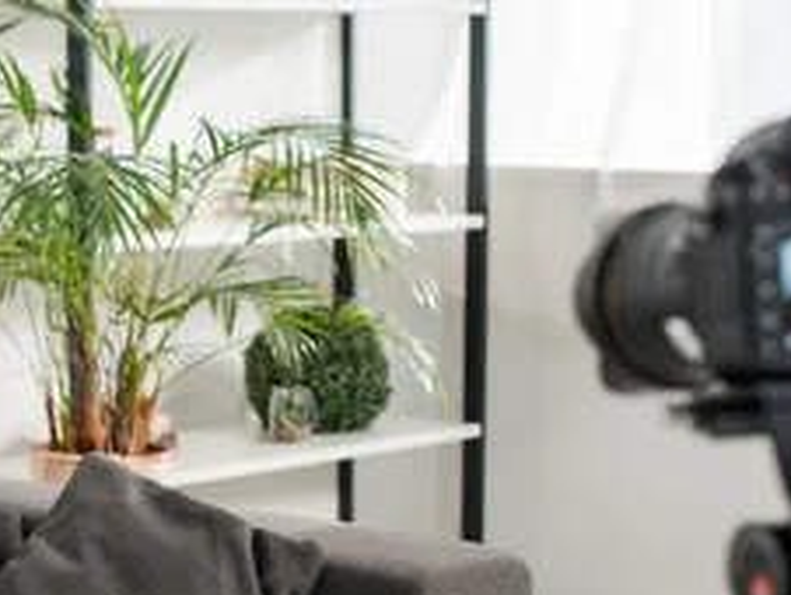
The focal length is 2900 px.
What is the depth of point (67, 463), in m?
3.824
